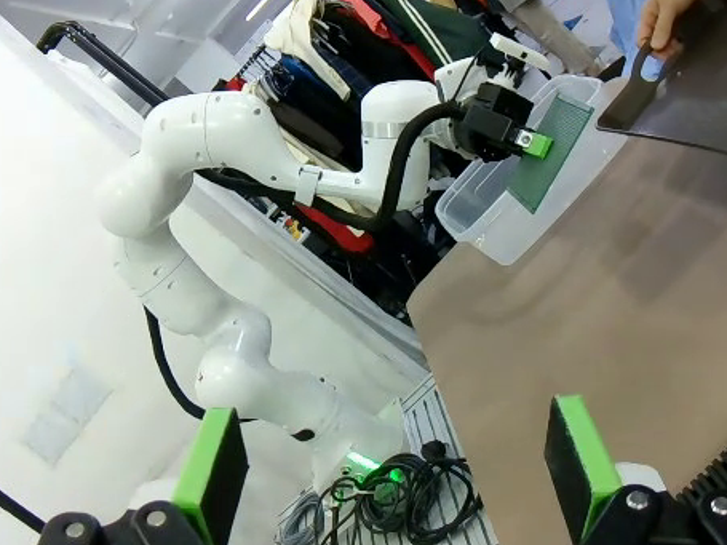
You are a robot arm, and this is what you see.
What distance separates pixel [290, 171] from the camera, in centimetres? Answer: 79.2
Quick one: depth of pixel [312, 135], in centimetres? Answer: 200.4
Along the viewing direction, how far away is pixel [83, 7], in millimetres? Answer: 2849
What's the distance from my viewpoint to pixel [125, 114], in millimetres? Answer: 2130
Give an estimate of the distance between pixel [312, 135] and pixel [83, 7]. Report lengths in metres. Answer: 1.985
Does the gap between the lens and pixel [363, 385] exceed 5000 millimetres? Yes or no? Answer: No
